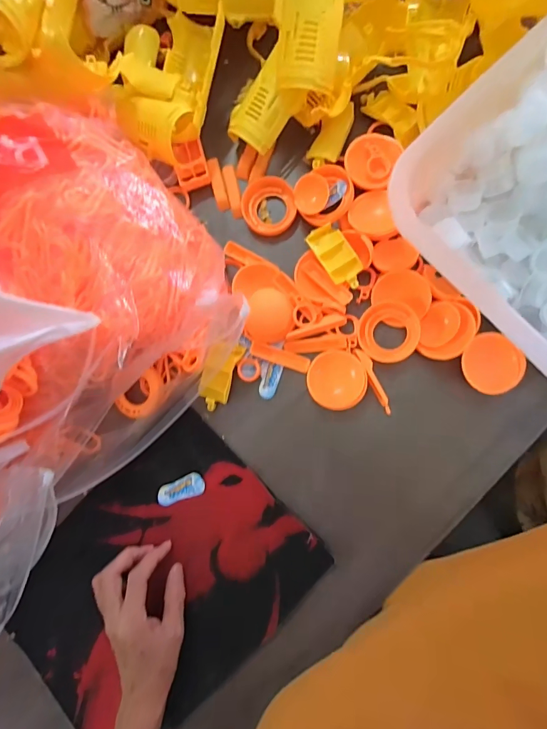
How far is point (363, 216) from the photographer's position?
37.0cm

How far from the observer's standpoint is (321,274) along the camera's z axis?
38.8 centimetres

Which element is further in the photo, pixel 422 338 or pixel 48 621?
pixel 48 621

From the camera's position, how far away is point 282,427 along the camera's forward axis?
0.393 m

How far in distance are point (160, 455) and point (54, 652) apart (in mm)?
245

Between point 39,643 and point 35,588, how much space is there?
5.6 centimetres

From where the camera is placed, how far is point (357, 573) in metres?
0.367

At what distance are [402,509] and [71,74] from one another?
1.668ft

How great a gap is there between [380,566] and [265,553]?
0.112 metres

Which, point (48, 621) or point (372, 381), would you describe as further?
point (48, 621)

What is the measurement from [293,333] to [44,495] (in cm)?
27.7

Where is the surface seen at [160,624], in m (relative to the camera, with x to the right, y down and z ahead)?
(-0.107, 0.247, 0.361)

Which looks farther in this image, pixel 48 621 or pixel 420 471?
pixel 48 621

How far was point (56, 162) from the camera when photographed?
333 millimetres

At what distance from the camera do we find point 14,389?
0.362 m

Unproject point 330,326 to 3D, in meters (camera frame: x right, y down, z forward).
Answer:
(0.057, -0.039, 0.382)

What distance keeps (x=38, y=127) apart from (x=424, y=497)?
1.604 feet

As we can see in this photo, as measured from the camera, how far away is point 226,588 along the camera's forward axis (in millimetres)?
388

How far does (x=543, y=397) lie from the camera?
34.8cm

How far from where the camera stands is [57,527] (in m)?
0.412

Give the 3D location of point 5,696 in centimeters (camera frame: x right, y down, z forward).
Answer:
(-29.9, 37.1, 42.6)
